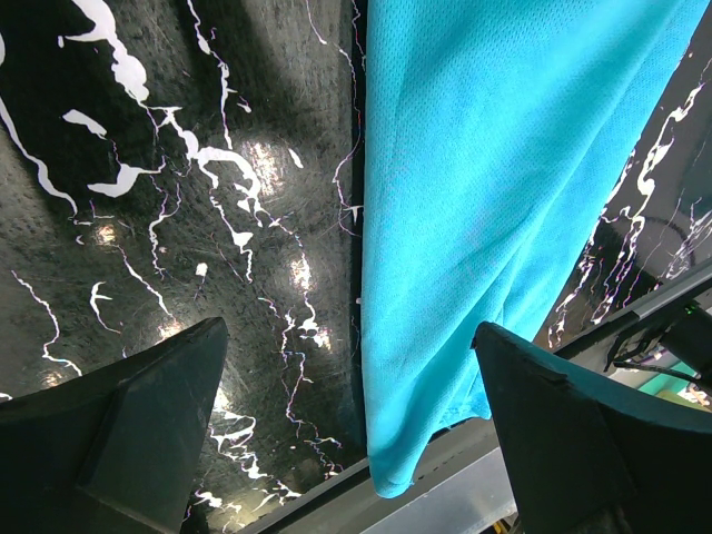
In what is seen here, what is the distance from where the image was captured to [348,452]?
0.349 m

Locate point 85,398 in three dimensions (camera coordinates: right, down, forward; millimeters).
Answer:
(-48, 23, 76)

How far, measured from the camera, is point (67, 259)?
0.149 meters

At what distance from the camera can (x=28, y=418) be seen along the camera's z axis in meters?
0.061

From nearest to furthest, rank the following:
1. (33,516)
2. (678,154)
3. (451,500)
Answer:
(33,516), (678,154), (451,500)

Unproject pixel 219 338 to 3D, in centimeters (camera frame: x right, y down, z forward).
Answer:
(-4.5, 2.2, 14.1)

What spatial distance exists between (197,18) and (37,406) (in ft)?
0.362

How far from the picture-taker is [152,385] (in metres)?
0.094

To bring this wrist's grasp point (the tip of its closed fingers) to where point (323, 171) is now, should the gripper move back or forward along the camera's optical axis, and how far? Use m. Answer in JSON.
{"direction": "forward", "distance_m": 0.028}

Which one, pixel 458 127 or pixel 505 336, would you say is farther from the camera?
pixel 458 127

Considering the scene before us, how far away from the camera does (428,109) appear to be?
161 millimetres

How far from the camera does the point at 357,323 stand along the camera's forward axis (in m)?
0.251

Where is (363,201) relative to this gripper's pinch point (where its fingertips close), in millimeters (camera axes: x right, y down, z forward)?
(4, -51, 48)

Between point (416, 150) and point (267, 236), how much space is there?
0.232ft

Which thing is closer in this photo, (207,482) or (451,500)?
(207,482)

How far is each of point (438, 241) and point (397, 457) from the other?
0.179m

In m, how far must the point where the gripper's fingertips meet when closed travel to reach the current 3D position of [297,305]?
0.074

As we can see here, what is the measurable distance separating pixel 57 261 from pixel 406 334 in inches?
6.47

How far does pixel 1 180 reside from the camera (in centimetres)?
12.7

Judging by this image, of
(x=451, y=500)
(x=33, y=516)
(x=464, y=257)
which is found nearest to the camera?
(x=33, y=516)

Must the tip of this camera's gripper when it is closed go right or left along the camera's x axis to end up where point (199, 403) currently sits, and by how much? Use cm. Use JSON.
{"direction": "left", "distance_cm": 4.3}

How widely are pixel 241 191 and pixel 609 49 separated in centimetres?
16.0

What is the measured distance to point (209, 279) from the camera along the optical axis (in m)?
0.183

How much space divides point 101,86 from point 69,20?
1.7cm

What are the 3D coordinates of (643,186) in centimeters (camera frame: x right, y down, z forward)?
(20.7, -6.1, 31.1)

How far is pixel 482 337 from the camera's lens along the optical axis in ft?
0.478
